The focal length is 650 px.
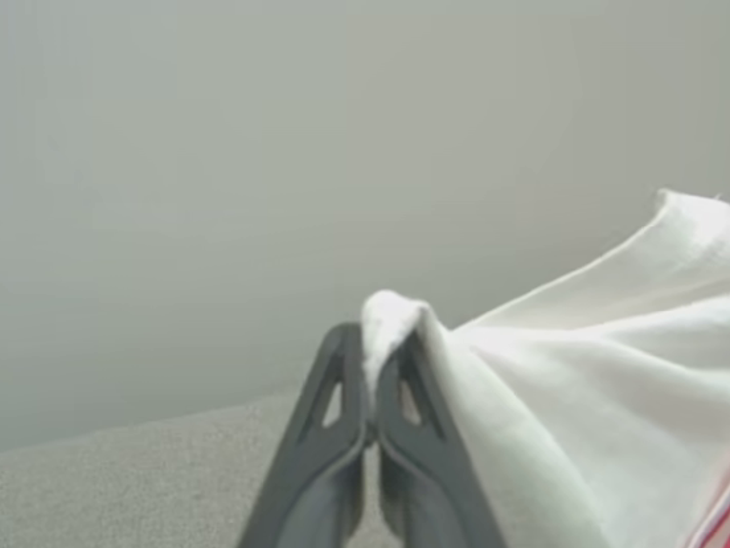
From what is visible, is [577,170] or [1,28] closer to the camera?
[1,28]

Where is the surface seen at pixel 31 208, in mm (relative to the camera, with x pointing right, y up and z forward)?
(-314, 62, 598)

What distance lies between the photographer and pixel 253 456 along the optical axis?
17.10 inches

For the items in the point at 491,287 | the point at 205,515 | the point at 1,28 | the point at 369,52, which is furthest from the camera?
the point at 491,287

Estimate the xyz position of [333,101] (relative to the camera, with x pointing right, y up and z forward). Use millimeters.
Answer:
(-30, 165, 622)

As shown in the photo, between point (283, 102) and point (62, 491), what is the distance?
1.260 feet

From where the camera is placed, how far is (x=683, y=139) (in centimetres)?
74.0

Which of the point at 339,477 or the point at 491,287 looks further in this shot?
the point at 491,287

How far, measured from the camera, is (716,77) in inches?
28.06

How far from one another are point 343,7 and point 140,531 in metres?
0.461

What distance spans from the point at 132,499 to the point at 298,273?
1.106ft

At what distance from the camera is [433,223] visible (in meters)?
0.708

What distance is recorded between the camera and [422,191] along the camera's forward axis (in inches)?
27.12

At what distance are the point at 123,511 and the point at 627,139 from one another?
62.3 cm

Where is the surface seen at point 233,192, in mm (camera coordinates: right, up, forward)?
(-130, 81, 638)

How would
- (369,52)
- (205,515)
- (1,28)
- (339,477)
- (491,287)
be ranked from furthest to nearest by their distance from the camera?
(491,287)
(369,52)
(1,28)
(205,515)
(339,477)

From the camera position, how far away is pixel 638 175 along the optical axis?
746mm

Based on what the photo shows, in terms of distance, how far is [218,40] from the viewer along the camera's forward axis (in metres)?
0.573

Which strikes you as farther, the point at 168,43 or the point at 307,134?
the point at 307,134

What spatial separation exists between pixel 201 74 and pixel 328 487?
56.7 centimetres

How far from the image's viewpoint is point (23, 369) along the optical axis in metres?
0.672

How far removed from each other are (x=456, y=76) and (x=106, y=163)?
1.133 feet

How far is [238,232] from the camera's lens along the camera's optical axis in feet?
2.163
